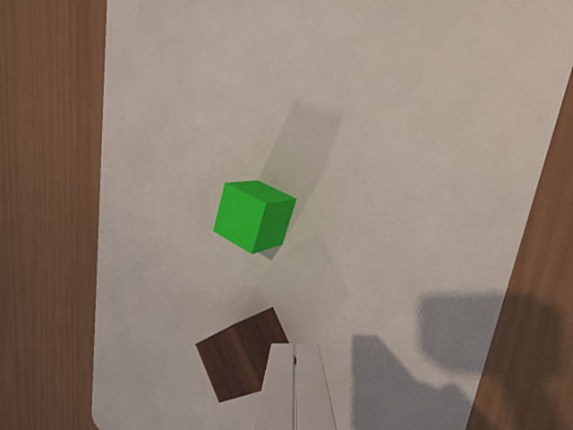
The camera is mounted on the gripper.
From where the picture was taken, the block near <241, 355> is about 9 inches away.
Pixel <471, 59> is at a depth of 7 inches.
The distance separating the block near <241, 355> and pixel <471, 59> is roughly 7 inches.
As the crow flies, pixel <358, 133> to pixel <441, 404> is 6 inches.
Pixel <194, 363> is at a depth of 12 inches.
